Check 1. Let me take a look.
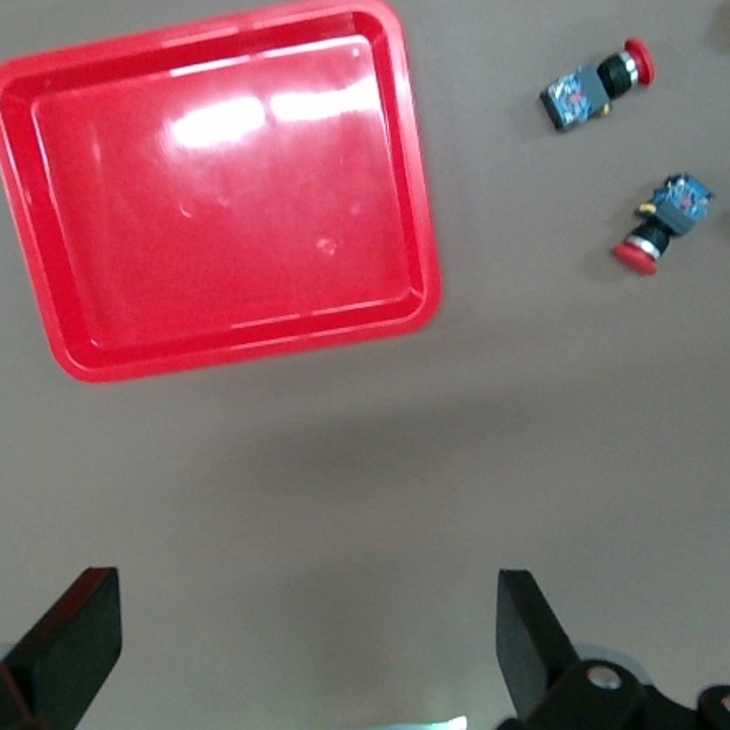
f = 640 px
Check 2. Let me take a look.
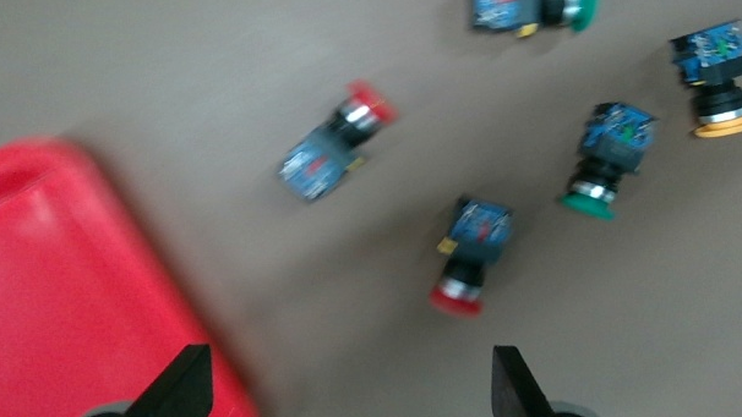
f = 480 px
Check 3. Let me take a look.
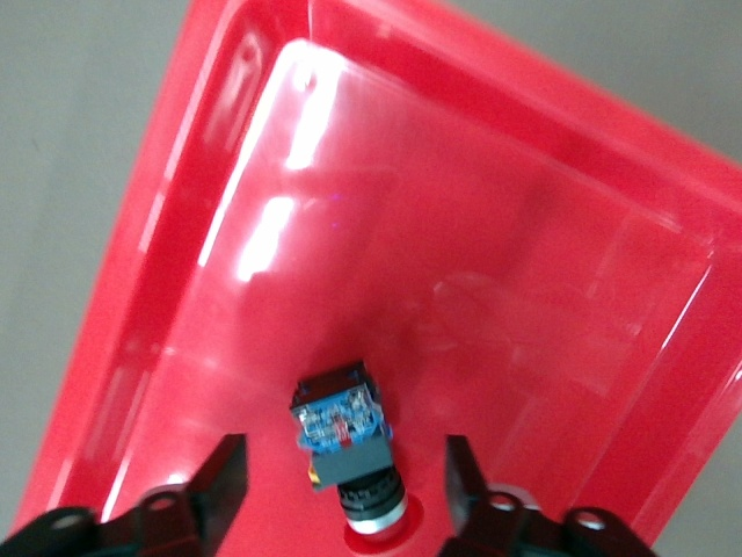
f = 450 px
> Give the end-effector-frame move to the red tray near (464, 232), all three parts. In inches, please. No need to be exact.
right 2 inches, up 3 inches, forward 1 inch
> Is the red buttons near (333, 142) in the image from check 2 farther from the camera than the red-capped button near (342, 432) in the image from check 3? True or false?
true
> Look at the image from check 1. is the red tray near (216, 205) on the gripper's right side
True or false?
false
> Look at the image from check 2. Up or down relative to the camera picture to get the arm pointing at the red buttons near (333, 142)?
up
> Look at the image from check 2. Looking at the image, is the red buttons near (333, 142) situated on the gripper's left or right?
left
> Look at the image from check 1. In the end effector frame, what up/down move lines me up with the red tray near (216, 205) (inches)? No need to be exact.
up 6 inches
